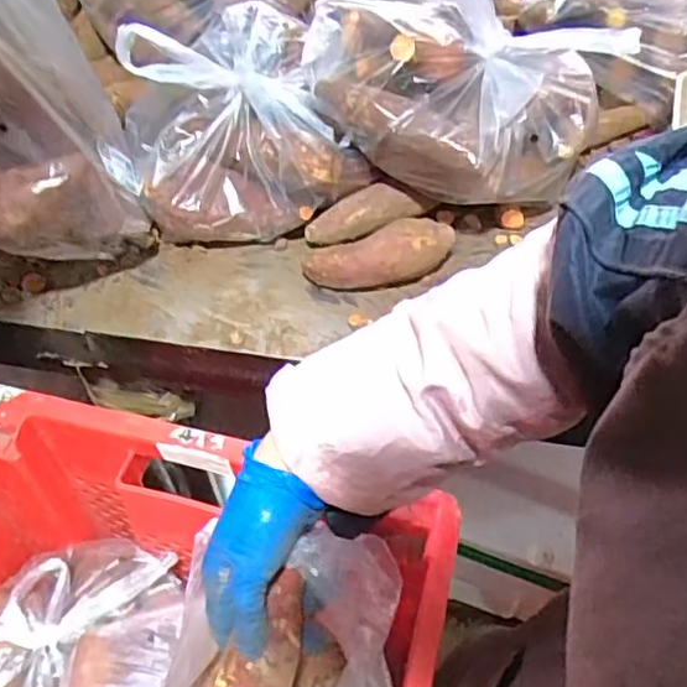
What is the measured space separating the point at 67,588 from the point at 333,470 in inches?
12.33

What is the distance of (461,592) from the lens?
3.491ft

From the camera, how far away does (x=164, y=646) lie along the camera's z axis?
0.450 meters

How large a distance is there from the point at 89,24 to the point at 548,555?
835mm

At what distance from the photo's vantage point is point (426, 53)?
58.6 cm

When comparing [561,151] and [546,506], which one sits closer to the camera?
[561,151]

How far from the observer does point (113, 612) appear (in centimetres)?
56.7

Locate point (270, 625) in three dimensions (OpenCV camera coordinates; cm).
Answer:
(-4.1, 15.9, 40.3)

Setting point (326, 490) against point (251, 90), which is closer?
point (326, 490)

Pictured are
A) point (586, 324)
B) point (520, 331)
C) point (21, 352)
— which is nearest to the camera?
point (586, 324)

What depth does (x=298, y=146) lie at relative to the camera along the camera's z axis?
621mm

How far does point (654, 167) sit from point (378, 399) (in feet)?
0.580

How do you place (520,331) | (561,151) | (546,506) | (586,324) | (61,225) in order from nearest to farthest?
(586,324)
(520,331)
(61,225)
(561,151)
(546,506)

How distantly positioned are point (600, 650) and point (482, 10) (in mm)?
516

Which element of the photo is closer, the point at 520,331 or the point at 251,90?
the point at 520,331

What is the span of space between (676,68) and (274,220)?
1.487ft

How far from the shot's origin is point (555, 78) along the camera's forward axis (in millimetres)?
617

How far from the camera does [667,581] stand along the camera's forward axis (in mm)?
183

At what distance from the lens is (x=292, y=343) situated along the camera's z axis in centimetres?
63.2

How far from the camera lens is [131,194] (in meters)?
0.631

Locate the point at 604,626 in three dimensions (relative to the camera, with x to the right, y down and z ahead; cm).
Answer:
(6.9, 7.5, 19.0)

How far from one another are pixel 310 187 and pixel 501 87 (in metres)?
0.181

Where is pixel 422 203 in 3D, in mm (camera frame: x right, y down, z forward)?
(76, -134, 687)
